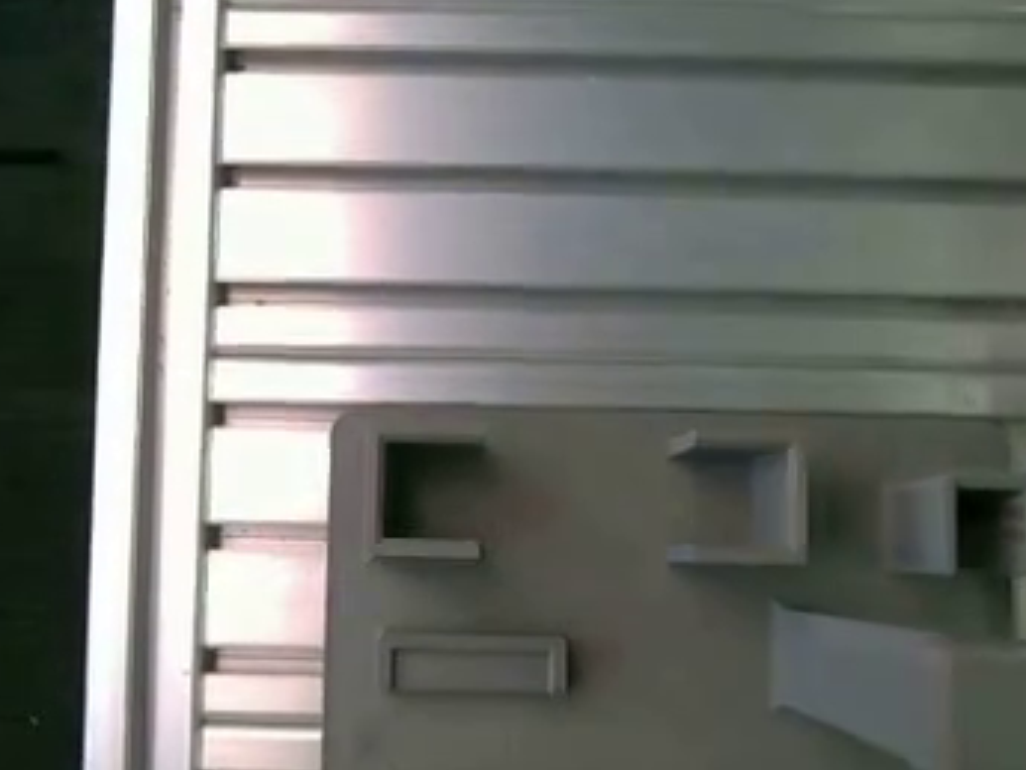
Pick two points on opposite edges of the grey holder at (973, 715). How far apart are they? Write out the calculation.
Real size ≈ 2.8 cm
Edge pixels: (912, 765), (931, 635)
Size in the image = √((931 - 912)² + (765 - 635)²) = 131 px
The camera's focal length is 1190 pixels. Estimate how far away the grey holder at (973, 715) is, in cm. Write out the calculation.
Depth = focal length × real size / size in the image = 1190 × 2.8 / 131 = 25.4 cm
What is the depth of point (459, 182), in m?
0.395
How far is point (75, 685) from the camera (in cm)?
121.1
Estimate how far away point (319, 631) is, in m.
0.384
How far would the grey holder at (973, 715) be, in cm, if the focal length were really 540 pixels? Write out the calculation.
Depth = focal length × real size / size in the image = 540 × 2.8 / 131 = 11.5 cm
